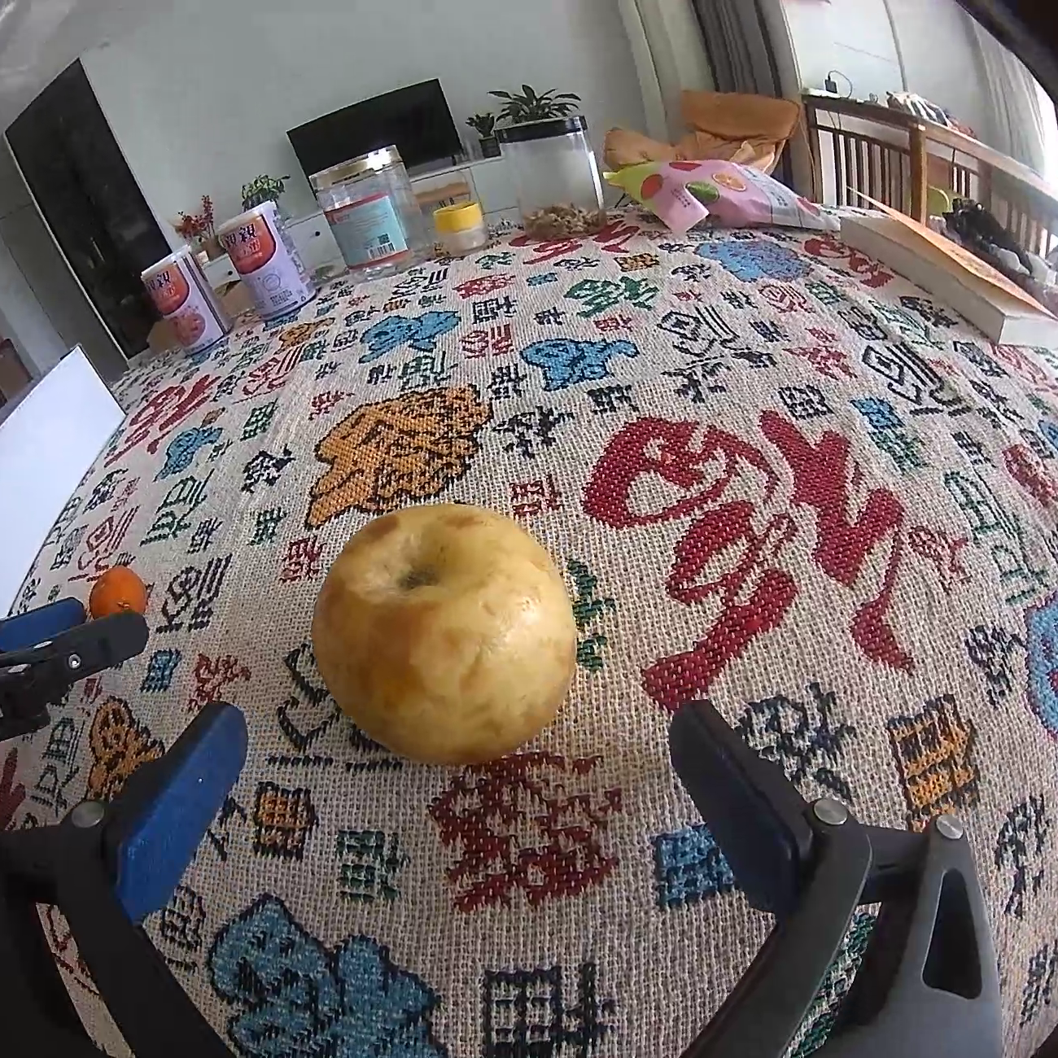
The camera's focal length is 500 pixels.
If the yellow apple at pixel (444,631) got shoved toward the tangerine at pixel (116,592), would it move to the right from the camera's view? no
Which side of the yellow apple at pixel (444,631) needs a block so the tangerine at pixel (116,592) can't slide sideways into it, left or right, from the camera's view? left
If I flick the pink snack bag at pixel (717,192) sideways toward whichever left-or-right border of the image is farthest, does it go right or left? left
